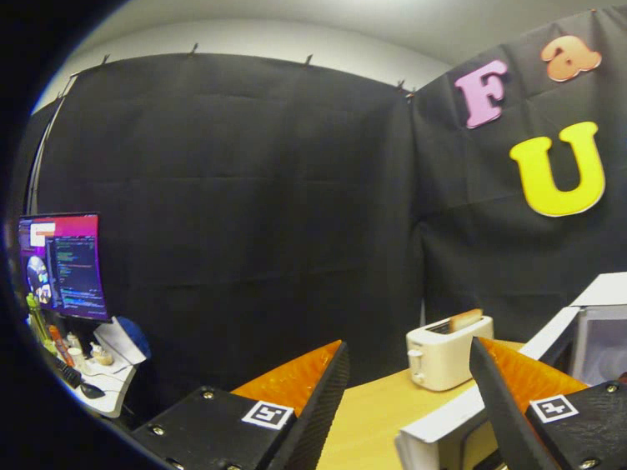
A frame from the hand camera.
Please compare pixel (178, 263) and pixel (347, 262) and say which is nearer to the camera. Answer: Pixel (178, 263).
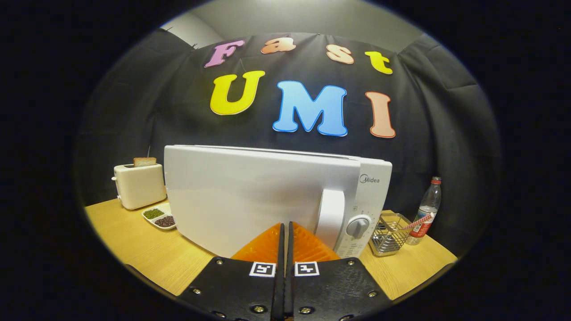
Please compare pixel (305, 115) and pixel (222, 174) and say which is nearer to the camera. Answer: Pixel (222, 174).
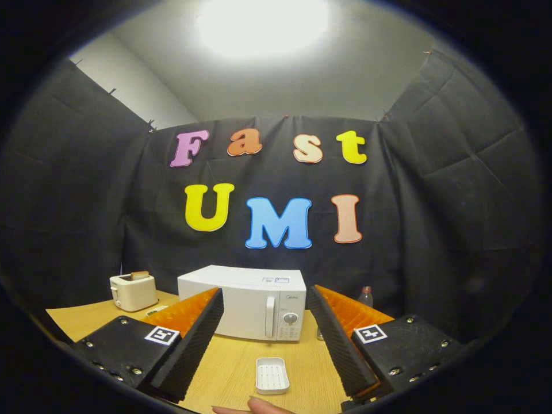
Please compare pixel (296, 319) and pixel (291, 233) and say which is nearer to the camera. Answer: Pixel (296, 319).
